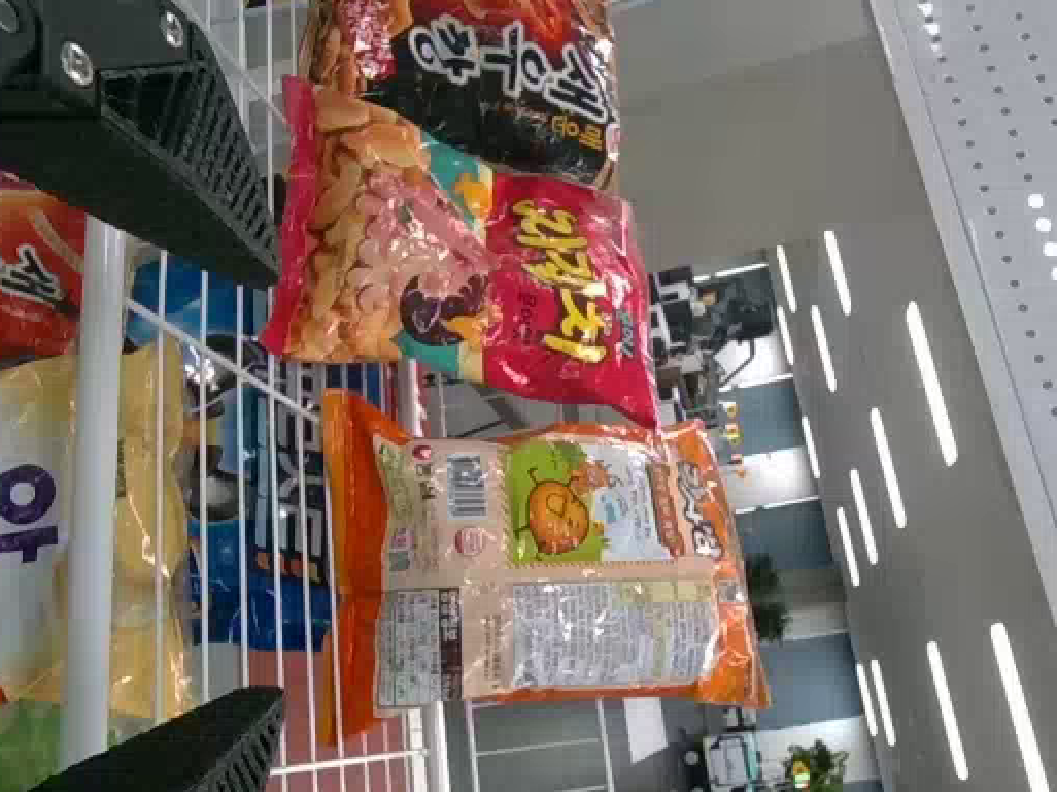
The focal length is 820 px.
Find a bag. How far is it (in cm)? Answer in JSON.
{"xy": [557, 564], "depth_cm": 39.8}
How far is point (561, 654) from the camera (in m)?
0.394
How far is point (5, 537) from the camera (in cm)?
36.3
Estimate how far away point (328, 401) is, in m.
0.401
